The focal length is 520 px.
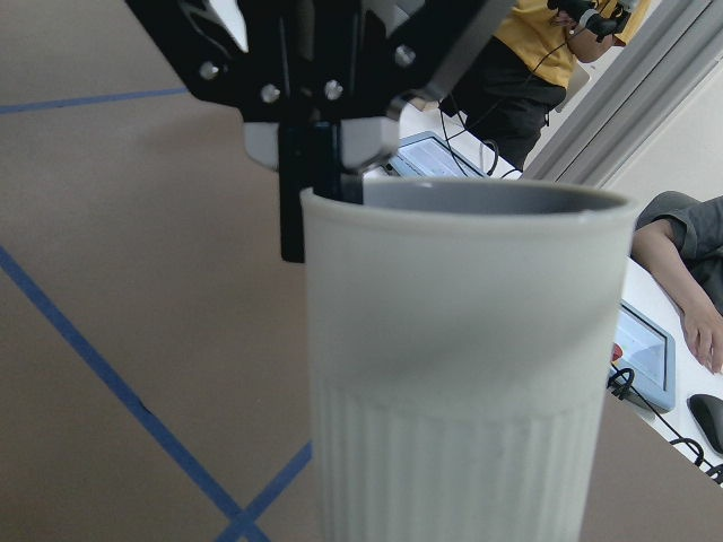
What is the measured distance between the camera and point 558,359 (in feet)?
0.397

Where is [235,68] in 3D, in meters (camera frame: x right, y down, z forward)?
(-0.035, -0.055, 0.143)

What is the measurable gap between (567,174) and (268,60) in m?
0.428

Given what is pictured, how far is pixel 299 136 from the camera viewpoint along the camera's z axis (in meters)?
0.139

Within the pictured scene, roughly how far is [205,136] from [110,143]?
0.106m

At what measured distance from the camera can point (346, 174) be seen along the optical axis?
0.142 meters

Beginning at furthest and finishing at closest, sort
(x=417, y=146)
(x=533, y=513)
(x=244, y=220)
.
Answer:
(x=417, y=146), (x=244, y=220), (x=533, y=513)

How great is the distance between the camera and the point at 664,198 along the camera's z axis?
1.328 meters

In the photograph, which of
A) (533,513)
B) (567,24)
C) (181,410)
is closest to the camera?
(533,513)

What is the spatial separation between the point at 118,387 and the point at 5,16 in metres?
0.475

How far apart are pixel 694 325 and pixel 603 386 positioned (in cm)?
107.0

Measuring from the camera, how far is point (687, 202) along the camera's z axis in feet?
4.210

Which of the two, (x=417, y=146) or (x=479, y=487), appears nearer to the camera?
(x=479, y=487)

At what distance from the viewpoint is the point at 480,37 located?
5.14 inches

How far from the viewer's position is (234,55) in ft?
0.469

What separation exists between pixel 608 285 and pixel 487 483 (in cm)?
5.6

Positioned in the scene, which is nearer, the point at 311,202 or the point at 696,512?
the point at 311,202

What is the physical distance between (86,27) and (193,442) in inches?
21.05

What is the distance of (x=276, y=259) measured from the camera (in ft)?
1.605

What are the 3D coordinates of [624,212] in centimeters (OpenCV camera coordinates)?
(6.0, -1.3, 12.0)

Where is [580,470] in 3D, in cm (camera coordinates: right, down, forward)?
(5.9, 5.5, 14.2)

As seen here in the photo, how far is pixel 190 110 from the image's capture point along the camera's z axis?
1.954 ft

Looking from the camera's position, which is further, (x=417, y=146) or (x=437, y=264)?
(x=417, y=146)
